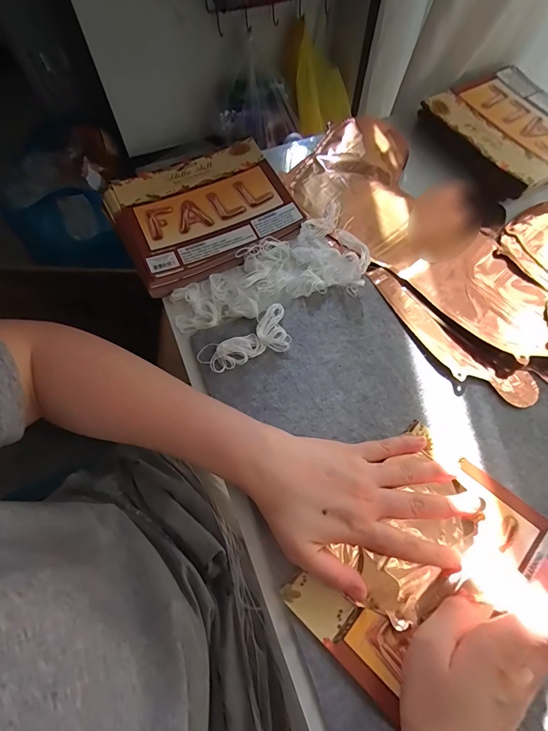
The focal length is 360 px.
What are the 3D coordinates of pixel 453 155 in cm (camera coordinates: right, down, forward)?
(24.6, -28.7, 49.5)

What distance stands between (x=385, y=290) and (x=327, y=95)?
0.964m

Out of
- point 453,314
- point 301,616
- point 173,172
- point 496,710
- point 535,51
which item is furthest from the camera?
point 535,51

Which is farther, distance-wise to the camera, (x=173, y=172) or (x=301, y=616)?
(x=173, y=172)

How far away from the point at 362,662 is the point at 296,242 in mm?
412

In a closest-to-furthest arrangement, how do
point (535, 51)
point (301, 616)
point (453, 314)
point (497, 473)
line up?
point (301, 616) → point (497, 473) → point (453, 314) → point (535, 51)

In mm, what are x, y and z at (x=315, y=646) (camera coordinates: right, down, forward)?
(31, 212, 274)

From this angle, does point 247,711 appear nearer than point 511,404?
No

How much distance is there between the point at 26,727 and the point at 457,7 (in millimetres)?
755

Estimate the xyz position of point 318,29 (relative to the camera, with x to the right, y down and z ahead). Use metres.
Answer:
(0.108, -0.819, 0.884)

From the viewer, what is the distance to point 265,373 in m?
0.365

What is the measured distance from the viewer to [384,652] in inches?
10.59

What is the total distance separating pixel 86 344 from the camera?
30.6 centimetres

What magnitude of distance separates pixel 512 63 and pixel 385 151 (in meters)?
0.250

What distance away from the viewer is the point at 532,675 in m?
0.217

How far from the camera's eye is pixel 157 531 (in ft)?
1.555

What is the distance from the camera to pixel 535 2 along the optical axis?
1.488 feet

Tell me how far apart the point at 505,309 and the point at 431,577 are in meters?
0.281

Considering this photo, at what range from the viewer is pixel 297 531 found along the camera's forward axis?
0.279 m

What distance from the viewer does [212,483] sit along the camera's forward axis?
51.0 centimetres

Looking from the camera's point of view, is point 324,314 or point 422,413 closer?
point 422,413

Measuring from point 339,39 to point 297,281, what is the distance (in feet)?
3.116

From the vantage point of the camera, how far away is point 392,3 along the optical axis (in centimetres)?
61.3
